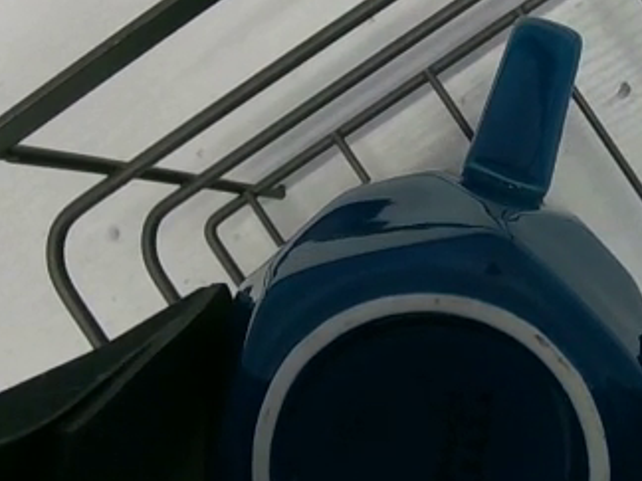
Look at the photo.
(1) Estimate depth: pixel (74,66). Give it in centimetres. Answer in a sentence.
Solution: Pixel (74,66) has a depth from the camera of 13.3 cm.
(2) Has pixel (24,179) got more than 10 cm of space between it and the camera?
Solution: yes
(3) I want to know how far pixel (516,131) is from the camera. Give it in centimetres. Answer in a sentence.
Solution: The estimated depth of pixel (516,131) from the camera is 13.7 cm.
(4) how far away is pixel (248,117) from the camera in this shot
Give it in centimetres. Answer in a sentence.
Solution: The range from the camera to pixel (248,117) is 24.7 cm.
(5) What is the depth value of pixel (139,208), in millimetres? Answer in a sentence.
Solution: Pixel (139,208) sits 257 mm from the camera.
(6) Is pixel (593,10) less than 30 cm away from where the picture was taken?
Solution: yes
